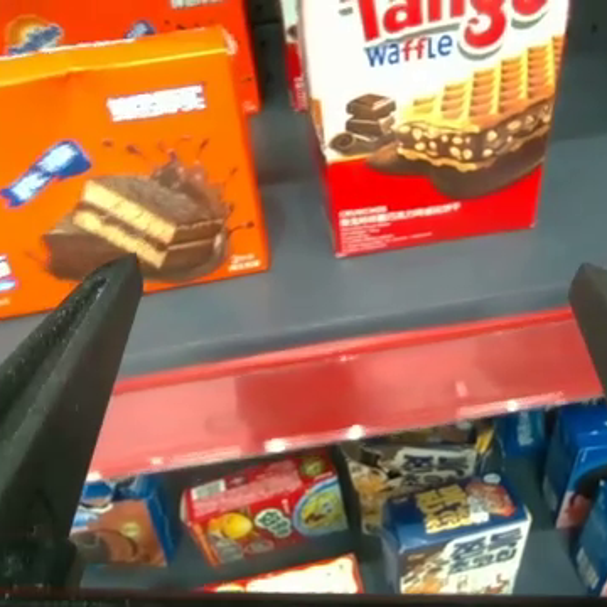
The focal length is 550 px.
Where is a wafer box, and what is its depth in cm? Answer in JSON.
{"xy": [437, 117], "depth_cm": 21.9}
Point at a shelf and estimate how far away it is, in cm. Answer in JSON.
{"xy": [329, 380], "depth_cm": 21.4}
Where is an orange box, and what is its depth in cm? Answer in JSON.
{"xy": [26, 169], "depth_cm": 20.7}
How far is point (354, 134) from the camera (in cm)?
21.9
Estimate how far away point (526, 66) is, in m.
0.213
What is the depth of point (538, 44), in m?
0.208
